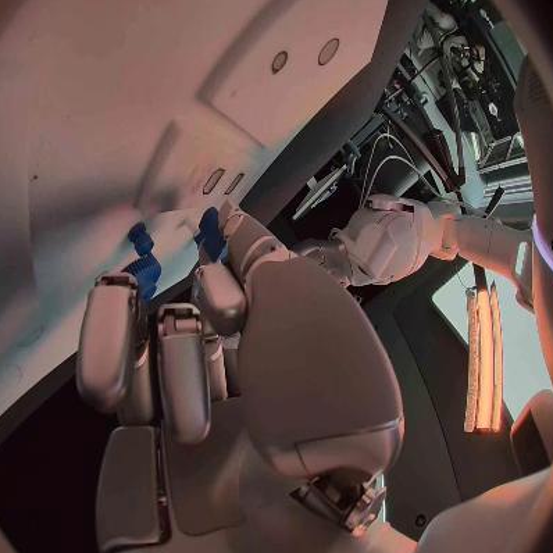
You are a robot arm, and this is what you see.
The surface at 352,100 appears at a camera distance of 25.5 cm.
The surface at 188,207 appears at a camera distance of 13.8 cm.
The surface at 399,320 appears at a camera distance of 209.2 cm.
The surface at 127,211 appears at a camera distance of 8.9 cm.
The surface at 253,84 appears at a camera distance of 8.5 cm.
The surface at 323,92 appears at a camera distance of 15.5 cm.
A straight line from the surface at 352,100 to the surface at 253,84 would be 26.8 cm long.
